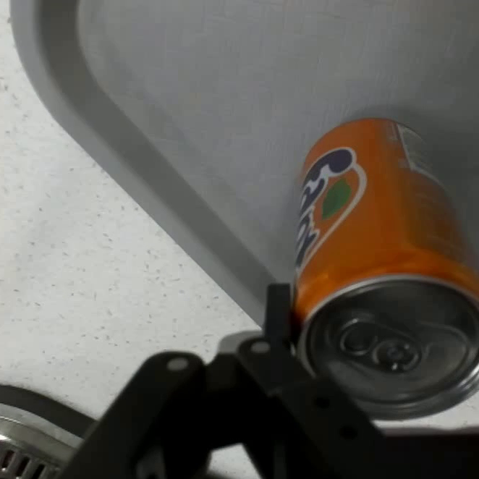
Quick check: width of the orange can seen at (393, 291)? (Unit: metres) 0.051 m.
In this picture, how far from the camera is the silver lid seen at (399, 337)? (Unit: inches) 5.8 in.
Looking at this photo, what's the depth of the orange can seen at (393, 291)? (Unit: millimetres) 141 mm.
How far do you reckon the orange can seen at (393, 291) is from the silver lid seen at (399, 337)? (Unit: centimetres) 1.6 cm.
